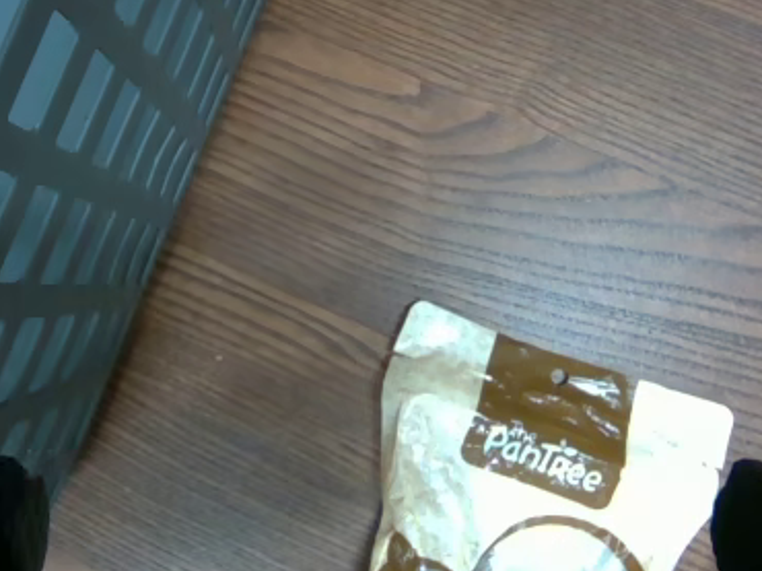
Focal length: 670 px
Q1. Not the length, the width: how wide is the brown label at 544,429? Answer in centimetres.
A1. about 6.8 centimetres

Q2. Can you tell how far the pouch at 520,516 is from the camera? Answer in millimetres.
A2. about 301 millimetres

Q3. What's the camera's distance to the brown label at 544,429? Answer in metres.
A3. about 0.302 metres

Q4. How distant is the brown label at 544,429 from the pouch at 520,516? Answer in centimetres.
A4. about 4.1 centimetres

